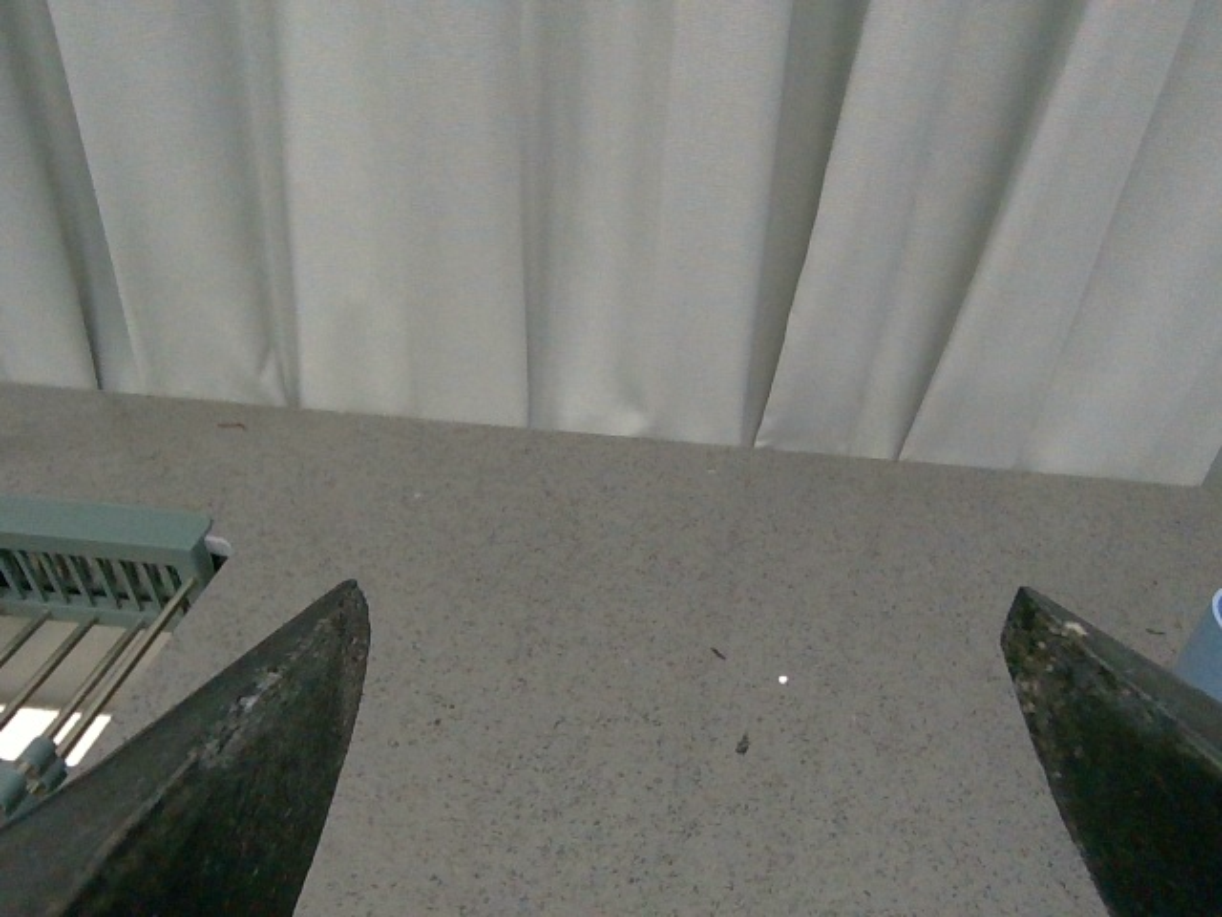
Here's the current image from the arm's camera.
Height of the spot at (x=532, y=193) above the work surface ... 19.4 cm.
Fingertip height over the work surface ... 27.3 cm.
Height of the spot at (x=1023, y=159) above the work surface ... 25.0 cm.
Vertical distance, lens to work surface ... 34.7 cm.
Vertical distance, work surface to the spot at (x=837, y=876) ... 0.0 cm.
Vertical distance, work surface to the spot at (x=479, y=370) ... 4.7 cm.
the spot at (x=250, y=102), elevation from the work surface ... 24.2 cm.
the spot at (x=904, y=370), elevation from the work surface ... 8.0 cm.
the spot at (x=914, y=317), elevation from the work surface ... 12.5 cm.
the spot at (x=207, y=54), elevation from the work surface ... 27.2 cm.
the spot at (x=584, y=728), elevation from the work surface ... 0.0 cm.
